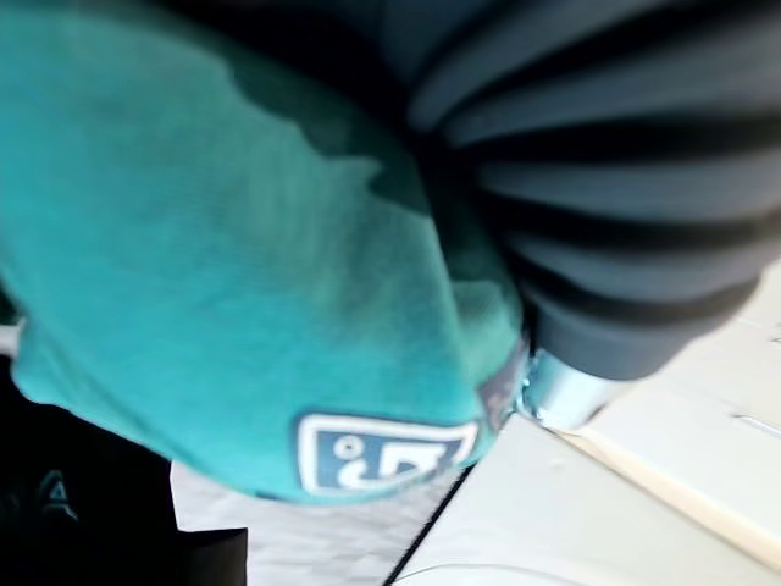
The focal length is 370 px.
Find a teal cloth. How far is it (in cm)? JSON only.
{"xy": [221, 244], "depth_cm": 5.7}
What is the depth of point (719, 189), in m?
0.051
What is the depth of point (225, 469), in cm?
7.4
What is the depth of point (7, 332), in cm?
9.9
